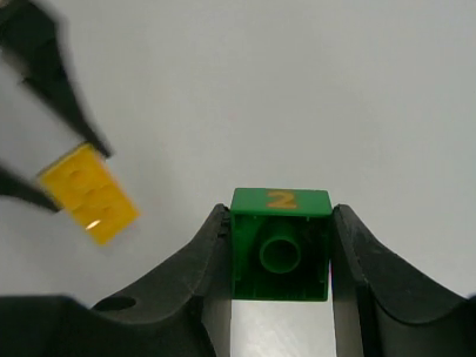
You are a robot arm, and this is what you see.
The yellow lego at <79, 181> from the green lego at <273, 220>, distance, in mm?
181 millimetres
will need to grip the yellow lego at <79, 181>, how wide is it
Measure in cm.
2.9 centimetres
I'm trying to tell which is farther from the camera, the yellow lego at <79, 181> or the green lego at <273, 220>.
The yellow lego
